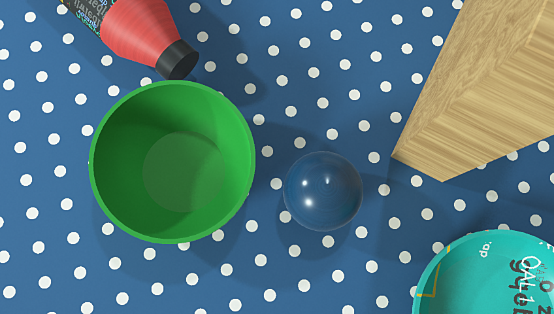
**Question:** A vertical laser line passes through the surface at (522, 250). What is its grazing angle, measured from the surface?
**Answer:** 43°.

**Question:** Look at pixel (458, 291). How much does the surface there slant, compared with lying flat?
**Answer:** 0°.

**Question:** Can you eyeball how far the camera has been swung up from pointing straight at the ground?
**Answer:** 11°.

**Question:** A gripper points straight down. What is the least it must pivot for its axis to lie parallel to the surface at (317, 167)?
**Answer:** 61°.

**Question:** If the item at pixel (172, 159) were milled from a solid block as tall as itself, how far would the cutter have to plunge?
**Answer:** 4.4 centimetres.

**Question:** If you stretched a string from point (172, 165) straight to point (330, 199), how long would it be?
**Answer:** 12.2 centimetres.

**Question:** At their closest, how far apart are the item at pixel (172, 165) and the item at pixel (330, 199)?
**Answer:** 2.1 centimetres.

